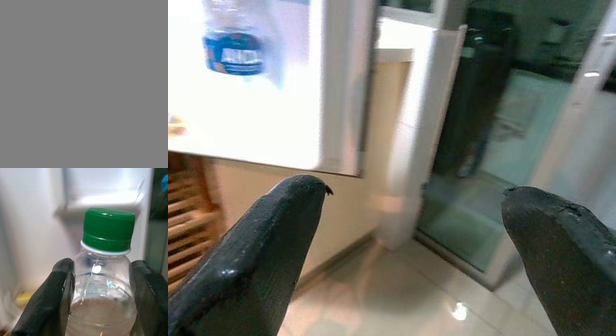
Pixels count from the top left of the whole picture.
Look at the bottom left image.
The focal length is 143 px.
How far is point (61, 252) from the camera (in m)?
0.308
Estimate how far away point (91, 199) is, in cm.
27.6
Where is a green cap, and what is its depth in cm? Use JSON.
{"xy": [108, 229], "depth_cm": 7.2}
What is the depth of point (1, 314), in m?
0.315
